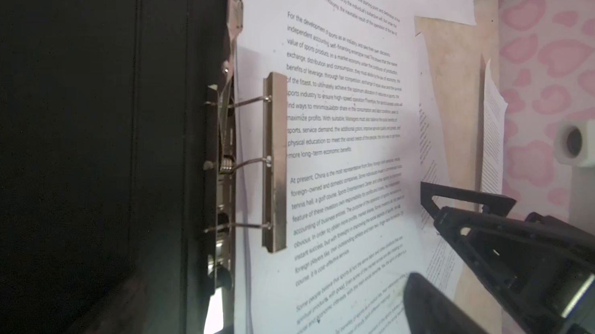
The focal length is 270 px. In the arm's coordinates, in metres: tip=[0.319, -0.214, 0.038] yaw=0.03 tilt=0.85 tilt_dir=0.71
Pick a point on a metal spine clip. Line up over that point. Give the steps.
Metal spine clip: pixel (275, 161)
Going straight down, the gripper lands at: (226, 261)
Gap right in the picture: about 0.017 m
Gap up in the picture: about 0.041 m
Picture right, in the arm's axes = (cos(yaw), sin(yaw)) = (cos(0.03), sin(0.03)) = (1.000, 0.030)
Picture up, in the arm's axes = (-sin(yaw), cos(yaw)) = (-0.030, 1.000)
Move = gap right * picture right + gap up * picture up = 0.017 * (1.000, 0.030) + 0.041 * (-0.030, 1.000) = (0.016, 0.042) m
Goal = tip + move = (0.319, -0.214) + (0.016, 0.042) = (0.335, -0.172) m
Length of the move = sqrt(0.016^2 + 0.042^2) = 0.045 m
Lined up before the move (within 0.02 m)? 0.045 >= 0.02, so no
